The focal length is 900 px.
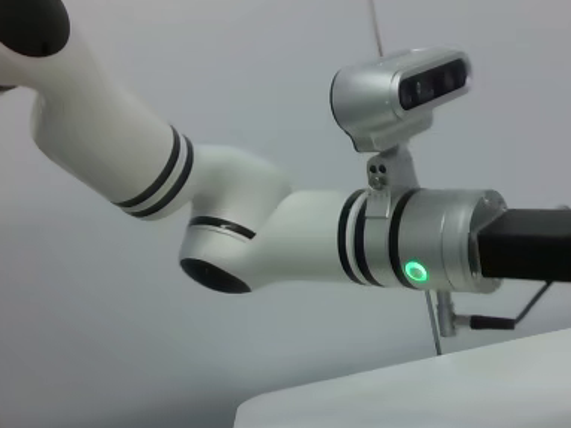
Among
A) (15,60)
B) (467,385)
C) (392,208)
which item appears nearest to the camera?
(15,60)

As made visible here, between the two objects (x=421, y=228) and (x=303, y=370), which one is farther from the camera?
(x=303, y=370)

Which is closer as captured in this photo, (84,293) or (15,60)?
(15,60)

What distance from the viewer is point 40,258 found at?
84.9 cm

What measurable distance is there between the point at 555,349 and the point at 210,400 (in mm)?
326

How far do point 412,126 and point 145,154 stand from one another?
0.533 ft

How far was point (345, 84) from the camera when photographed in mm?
520

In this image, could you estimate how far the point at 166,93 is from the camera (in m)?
0.820

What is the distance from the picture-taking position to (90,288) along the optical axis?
851 millimetres

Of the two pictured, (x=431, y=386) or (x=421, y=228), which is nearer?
(x=421, y=228)

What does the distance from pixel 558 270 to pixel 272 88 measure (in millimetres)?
387

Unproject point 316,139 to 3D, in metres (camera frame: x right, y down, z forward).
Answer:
(0.028, -0.068, 0.822)

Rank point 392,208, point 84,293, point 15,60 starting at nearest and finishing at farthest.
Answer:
point 15,60 < point 392,208 < point 84,293

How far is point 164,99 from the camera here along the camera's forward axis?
82.2cm

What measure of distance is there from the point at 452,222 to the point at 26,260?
0.468 metres

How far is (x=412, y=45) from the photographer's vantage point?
806 mm

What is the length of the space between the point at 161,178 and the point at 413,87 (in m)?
0.169

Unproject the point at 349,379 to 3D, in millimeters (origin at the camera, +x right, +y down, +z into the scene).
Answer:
(60, 155, 834)

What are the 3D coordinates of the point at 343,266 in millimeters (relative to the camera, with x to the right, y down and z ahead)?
(37, 33, 574)

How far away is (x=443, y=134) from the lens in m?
0.817

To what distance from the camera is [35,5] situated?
19.19 inches

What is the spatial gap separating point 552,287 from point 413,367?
152 mm

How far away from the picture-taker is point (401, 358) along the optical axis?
0.850 m
